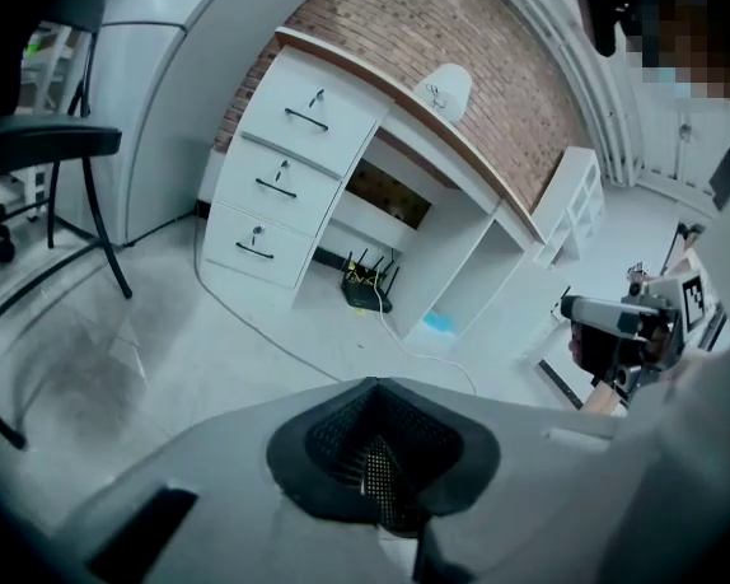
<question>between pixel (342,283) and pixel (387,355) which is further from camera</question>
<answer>The farther one is pixel (342,283).</answer>
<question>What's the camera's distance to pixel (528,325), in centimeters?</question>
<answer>Looks like 110.2 cm.</answer>
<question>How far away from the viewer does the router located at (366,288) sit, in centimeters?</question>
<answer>Roughly 105.5 cm from the viewpoint.</answer>
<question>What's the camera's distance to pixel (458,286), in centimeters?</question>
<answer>105.6 cm from the camera.</answer>
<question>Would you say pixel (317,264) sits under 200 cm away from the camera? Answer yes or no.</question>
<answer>yes</answer>
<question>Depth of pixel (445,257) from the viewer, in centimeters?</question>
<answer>Its depth is about 78.7 cm.</answer>
